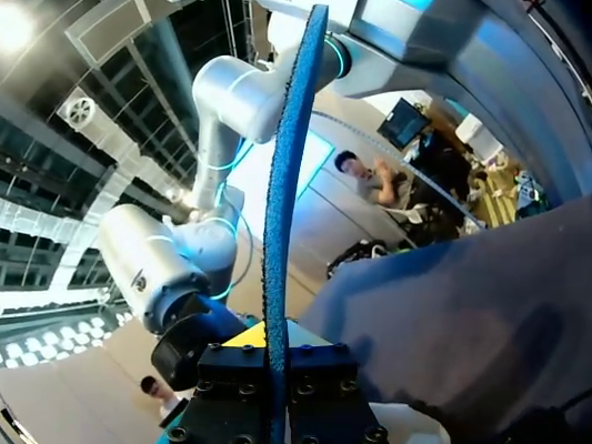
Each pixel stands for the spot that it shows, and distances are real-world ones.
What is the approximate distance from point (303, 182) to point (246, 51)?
16.314ft

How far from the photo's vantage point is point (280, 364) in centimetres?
7.4

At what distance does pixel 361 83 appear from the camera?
1.540 feet

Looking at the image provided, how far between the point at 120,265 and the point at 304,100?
262 millimetres

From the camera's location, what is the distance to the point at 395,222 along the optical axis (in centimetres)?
197.5

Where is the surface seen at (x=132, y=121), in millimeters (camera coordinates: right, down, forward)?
(-3331, -2155, 3692)

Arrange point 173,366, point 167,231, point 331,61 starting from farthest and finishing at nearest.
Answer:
1. point 331,61
2. point 167,231
3. point 173,366

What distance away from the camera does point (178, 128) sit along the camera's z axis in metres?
4.91

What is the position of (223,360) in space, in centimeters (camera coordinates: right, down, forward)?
(-2.4, 4.8, 6.9)

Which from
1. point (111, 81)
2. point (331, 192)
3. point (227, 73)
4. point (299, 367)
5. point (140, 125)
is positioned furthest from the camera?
point (140, 125)

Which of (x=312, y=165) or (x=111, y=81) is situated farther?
(x=111, y=81)

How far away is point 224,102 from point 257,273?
2.16 metres

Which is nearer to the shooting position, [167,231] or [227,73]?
[167,231]

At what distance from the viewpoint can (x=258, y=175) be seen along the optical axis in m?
1.92

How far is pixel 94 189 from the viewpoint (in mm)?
3519

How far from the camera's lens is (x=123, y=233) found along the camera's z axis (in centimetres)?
23.1

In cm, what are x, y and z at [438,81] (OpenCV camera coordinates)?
(33.8, -32.9, 40.2)

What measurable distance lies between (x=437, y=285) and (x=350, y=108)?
2680mm

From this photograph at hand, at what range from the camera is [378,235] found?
213.7 centimetres

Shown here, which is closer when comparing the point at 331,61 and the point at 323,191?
the point at 331,61

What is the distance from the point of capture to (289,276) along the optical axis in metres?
2.31

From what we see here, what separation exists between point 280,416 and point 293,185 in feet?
0.28

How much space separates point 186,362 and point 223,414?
0.319ft
